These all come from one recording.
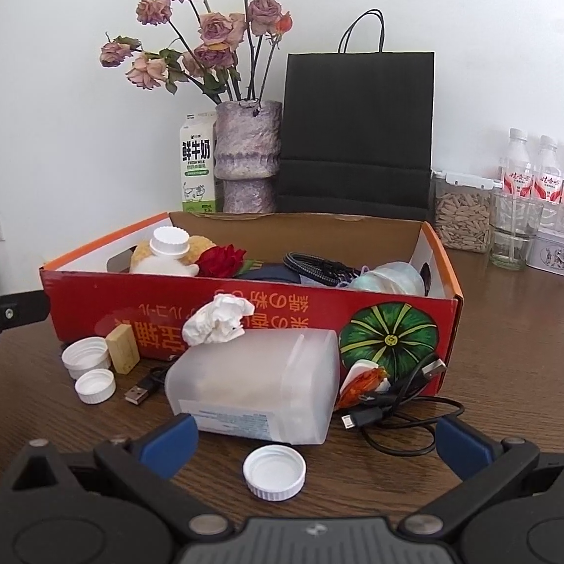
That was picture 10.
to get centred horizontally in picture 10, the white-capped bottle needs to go left.
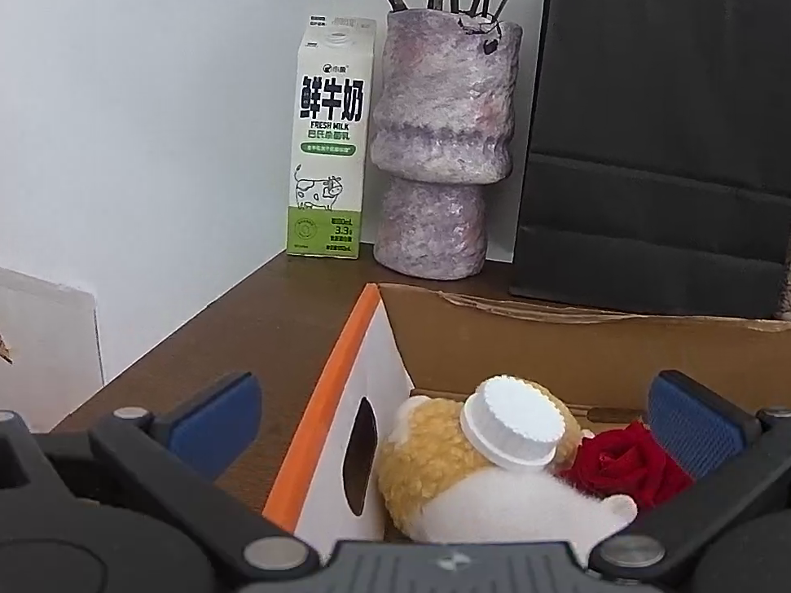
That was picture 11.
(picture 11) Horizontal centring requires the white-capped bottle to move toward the left.
